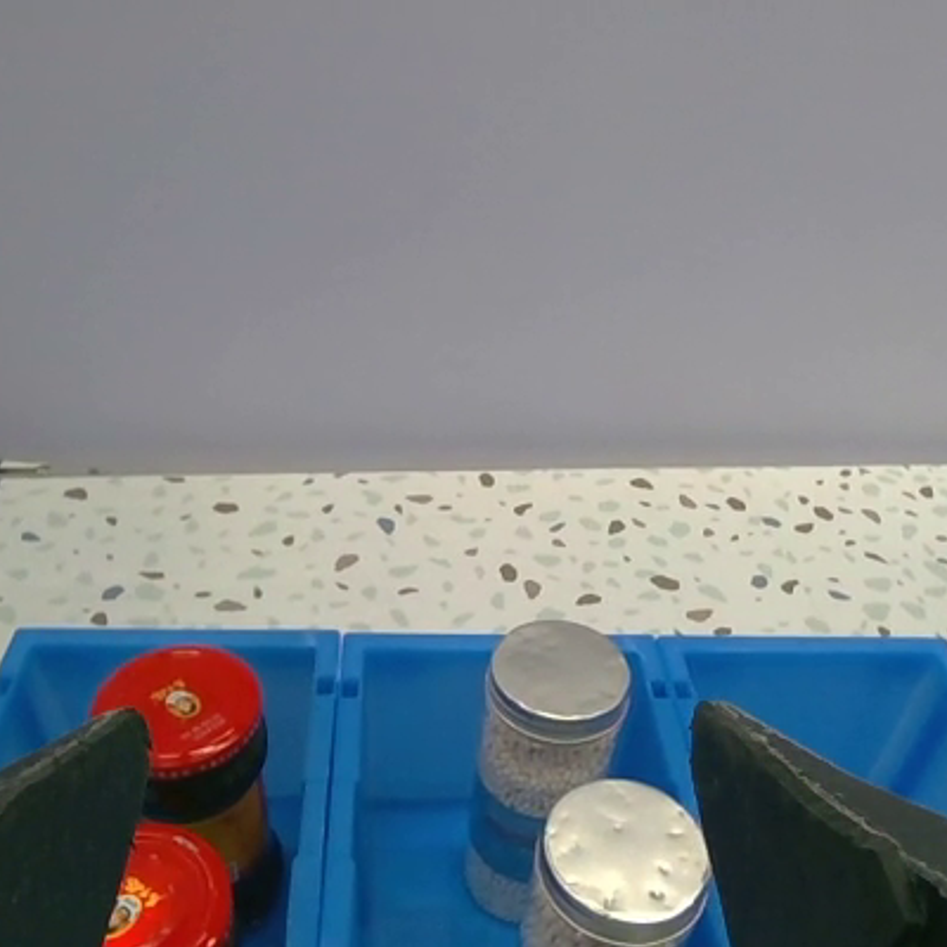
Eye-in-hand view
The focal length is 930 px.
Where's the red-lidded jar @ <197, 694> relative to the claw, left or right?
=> Left for the red-lidded jar @ <197, 694>.
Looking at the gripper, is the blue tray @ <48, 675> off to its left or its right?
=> The blue tray @ <48, 675>? left.
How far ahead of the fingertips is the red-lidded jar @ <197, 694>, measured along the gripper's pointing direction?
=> 0.129m.
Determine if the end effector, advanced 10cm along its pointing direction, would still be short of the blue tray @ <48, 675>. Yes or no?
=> yes
